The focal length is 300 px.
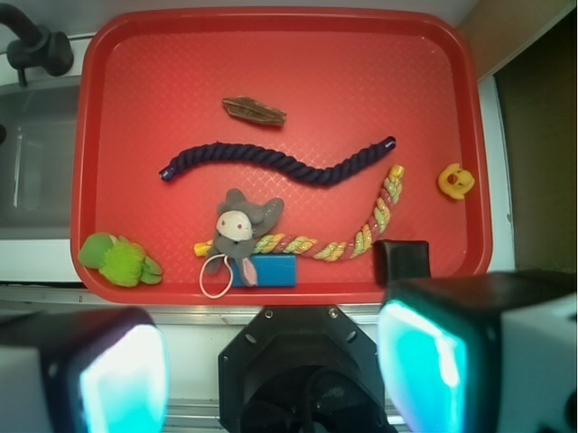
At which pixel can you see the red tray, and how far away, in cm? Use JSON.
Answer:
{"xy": [272, 54], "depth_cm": 31.2}

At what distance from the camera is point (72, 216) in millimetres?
283

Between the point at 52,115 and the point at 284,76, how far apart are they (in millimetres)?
261

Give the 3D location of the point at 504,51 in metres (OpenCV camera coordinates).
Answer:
(0.219, -0.162, 0.258)

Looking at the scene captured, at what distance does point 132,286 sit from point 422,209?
0.295 metres

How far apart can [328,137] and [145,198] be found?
19.5 cm

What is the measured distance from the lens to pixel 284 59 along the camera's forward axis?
311mm

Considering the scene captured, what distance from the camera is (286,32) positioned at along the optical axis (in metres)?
0.314

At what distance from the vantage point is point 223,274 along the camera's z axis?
0.288m

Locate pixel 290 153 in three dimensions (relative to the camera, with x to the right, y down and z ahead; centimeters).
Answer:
(1.6, -6.8, 30.2)

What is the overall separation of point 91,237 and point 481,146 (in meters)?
0.391

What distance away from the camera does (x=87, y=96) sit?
0.968ft

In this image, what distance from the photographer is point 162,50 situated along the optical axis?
31.1 centimetres

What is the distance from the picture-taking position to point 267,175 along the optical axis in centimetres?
29.9

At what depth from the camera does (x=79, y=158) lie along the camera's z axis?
11.35 inches
